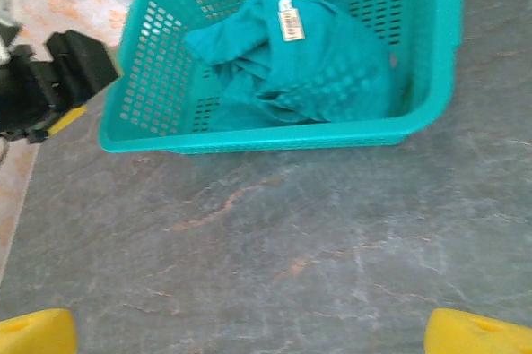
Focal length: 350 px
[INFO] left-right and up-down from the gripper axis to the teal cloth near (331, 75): Right by 7.1 cm, up by 3.2 cm
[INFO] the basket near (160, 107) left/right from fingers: Left by 11.4 cm
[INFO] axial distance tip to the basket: 38.5 cm
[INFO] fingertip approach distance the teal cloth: 24.6 cm
